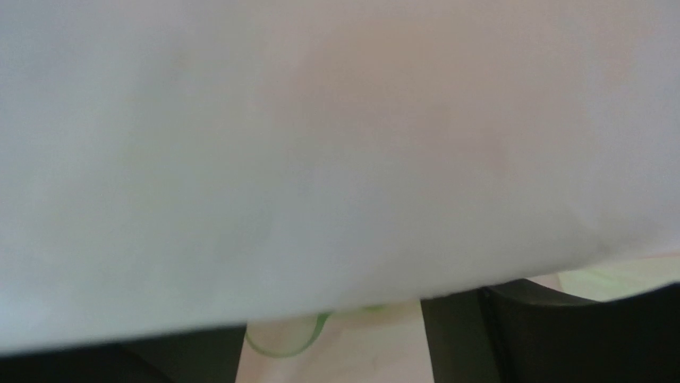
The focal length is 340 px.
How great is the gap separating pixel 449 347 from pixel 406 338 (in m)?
0.113

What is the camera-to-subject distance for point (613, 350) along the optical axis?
1.60 inches

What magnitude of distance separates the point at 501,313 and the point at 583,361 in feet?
0.054

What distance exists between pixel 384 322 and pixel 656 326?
17.0 centimetres

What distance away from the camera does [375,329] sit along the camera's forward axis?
194 mm

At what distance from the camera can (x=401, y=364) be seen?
195 millimetres

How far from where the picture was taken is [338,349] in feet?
0.636

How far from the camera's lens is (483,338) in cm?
6.8

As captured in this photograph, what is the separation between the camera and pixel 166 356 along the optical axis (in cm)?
6.5

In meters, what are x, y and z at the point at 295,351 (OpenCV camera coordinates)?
(-0.023, 0.092, 0.194)

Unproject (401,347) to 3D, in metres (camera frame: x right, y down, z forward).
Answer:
(0.037, 0.090, 0.194)

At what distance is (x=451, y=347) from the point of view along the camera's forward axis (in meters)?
0.088

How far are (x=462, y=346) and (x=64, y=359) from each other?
3.00 inches

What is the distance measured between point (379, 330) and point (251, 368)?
7.6cm

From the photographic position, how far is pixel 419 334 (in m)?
0.194

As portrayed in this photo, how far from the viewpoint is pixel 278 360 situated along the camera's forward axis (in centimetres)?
19.4

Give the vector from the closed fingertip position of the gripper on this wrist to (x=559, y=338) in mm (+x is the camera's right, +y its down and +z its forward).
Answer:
(33, 4, -101)

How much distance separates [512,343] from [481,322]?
0.46 inches

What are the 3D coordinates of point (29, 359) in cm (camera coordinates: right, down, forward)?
(-3.6, 2.0, 4.0)
